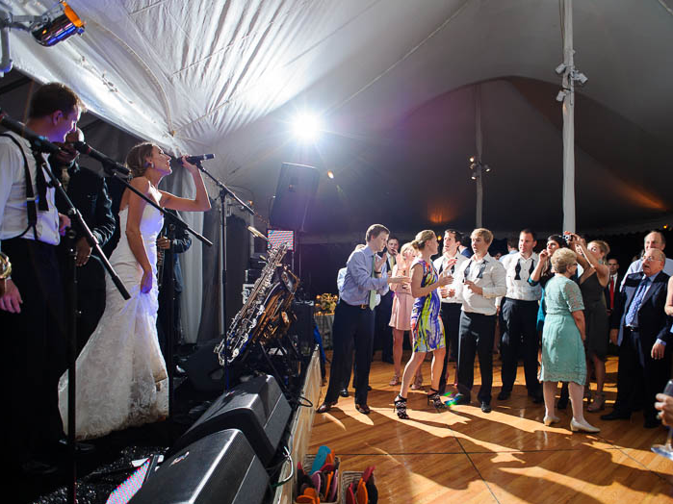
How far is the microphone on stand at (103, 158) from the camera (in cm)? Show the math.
Edge pixels: (72, 143), (127, 175)
True size ≈ 21.2 cm
Apparent size = √((127 - 72)² + (175 - 143)²) = 64 px
Focal length ≈ 390 px
Distance = focal length · true size / apparent size = 390 · 21.2 / 64 = 129.2 cm
